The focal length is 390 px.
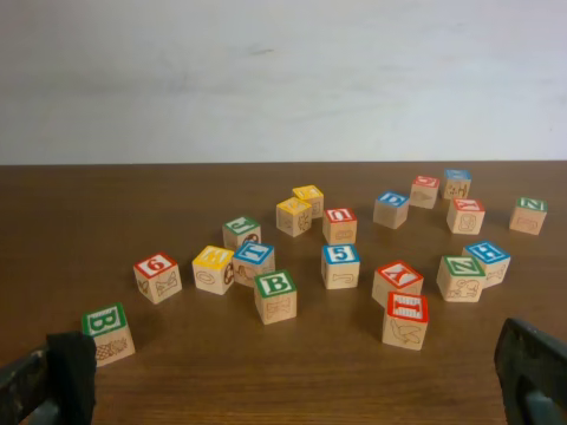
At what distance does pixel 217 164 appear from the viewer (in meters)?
0.628

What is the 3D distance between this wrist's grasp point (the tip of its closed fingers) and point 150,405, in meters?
0.217

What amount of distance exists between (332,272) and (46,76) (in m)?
0.519

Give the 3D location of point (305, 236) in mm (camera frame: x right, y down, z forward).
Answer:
(25, 28, 443)

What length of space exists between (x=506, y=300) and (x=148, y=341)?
31.6cm

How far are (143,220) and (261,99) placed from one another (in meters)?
0.250

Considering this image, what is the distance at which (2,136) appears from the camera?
0.617 m

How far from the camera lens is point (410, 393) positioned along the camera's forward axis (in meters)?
0.269

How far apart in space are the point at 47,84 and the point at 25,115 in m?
0.070

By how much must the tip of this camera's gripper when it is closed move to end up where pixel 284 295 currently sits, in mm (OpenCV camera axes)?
(1, 35, 221)

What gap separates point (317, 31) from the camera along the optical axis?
0.530 meters

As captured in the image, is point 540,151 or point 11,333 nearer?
point 11,333

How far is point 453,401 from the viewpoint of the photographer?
263 mm

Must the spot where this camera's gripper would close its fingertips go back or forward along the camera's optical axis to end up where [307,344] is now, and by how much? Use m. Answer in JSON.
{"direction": "forward", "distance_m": 0.214}

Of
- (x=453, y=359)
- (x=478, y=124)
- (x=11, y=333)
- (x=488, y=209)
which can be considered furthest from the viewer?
(x=478, y=124)

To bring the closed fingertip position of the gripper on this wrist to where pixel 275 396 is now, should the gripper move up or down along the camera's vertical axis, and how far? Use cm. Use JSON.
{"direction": "down", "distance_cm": 9.6}

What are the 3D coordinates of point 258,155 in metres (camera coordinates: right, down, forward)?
(-0.041, -0.093, 0.626)

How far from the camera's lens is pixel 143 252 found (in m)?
0.421

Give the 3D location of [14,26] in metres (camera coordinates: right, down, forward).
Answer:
(-0.375, -0.260, 0.531)

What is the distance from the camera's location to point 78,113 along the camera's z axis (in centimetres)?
59.5

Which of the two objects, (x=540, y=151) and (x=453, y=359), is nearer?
(x=453, y=359)

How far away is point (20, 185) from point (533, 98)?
782 mm

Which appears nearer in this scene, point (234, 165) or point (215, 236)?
point (215, 236)

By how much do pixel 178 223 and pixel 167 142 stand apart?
0.661ft

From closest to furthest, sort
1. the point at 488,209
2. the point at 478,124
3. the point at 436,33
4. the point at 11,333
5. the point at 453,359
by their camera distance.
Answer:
1. the point at 453,359
2. the point at 11,333
3. the point at 488,209
4. the point at 436,33
5. the point at 478,124

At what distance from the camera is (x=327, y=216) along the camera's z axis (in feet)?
1.379

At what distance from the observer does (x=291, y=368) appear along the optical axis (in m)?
0.289
